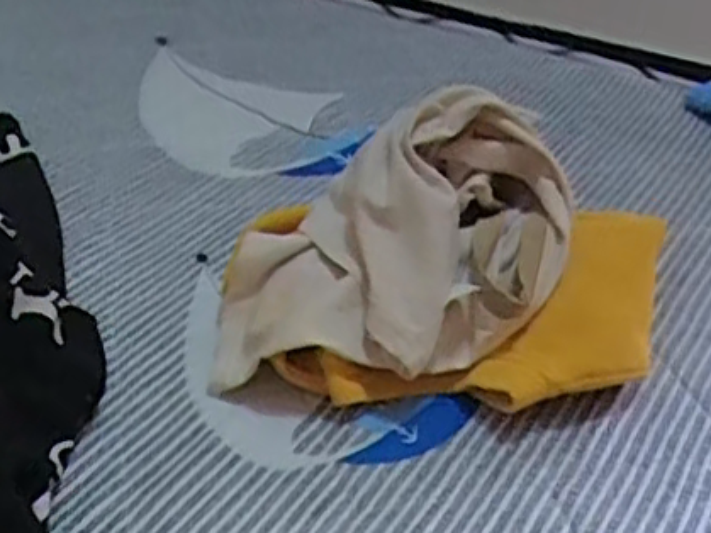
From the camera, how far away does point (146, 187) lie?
2.419 feet

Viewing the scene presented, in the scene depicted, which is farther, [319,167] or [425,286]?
[319,167]

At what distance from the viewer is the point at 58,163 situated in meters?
0.762

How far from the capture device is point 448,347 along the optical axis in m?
0.529

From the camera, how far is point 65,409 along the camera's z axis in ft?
1.672

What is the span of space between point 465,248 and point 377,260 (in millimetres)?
59

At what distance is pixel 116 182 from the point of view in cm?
74.3

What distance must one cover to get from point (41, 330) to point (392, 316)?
7.60 inches

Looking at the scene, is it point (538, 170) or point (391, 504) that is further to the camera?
point (538, 170)

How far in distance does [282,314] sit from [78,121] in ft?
1.245

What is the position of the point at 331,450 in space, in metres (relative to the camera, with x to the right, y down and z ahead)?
(-0.013, 0.099, 0.508)

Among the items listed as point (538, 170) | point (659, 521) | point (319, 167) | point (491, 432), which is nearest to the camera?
point (659, 521)

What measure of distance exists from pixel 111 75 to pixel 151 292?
0.386 m

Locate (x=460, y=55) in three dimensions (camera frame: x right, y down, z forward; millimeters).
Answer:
(114, -229, 1015)

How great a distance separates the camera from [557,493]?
0.487 metres

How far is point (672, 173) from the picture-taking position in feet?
2.536

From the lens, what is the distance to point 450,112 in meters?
0.553

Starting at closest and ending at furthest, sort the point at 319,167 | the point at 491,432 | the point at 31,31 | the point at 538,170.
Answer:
1. the point at 491,432
2. the point at 538,170
3. the point at 319,167
4. the point at 31,31

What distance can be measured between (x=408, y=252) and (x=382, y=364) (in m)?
0.066

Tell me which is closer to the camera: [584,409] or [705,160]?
[584,409]

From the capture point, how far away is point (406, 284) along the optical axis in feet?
1.724

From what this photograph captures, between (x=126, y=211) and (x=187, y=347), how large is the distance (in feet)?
0.577

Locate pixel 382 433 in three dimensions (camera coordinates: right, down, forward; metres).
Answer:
(0.015, 0.092, 0.517)
